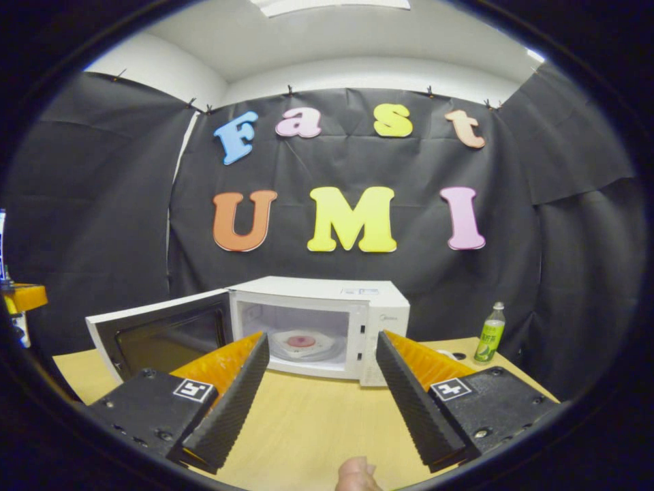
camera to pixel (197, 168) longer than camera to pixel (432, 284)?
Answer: Yes.
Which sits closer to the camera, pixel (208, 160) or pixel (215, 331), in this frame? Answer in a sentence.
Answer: Pixel (215, 331) is closest.
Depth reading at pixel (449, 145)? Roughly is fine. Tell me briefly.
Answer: 74 cm from the camera.
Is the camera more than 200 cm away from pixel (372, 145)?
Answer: No.
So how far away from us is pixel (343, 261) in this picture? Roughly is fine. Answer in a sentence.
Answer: Its depth is about 81 cm.
